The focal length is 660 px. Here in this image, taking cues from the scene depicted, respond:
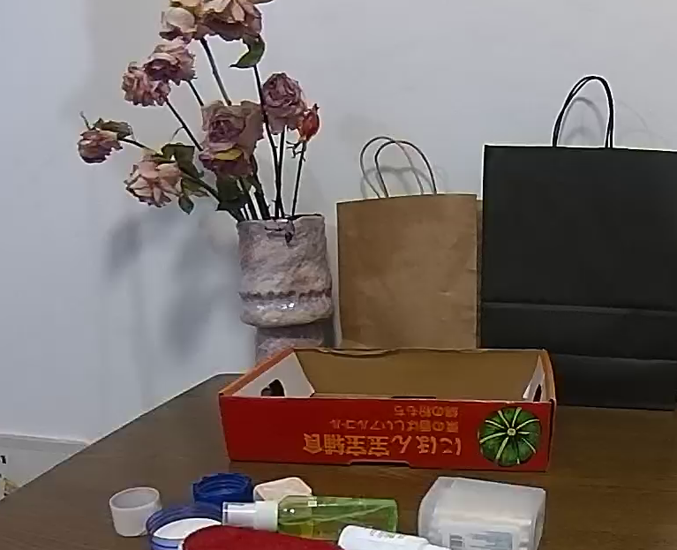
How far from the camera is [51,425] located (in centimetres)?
123.9

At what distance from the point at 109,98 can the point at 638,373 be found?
0.965m

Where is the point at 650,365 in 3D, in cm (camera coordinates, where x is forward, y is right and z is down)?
(73.5, 38.0, 10.0)

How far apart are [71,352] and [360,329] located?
0.613 metres

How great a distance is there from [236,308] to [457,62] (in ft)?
1.673

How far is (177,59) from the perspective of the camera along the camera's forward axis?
0.766 m

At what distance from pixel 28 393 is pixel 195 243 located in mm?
529

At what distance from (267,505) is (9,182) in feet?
3.428

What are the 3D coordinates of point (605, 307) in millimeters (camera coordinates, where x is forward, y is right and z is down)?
(754, 322, 32)

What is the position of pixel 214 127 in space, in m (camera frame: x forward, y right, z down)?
(0.794, -0.154, -0.186)

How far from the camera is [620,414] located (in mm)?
721

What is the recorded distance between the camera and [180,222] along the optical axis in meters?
1.078

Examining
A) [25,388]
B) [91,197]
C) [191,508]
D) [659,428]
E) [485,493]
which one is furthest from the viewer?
[25,388]

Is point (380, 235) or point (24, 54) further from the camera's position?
point (24, 54)

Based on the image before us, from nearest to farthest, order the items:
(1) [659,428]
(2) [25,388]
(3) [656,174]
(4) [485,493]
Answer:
(4) [485,493] < (1) [659,428] < (3) [656,174] < (2) [25,388]

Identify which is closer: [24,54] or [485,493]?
[485,493]

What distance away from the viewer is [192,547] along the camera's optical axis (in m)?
0.416

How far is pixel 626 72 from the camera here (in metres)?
0.821

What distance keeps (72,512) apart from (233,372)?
0.532 m

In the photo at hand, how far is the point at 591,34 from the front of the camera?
0.830 m

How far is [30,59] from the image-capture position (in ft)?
3.815

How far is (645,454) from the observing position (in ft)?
1.942

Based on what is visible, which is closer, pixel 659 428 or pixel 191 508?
pixel 191 508
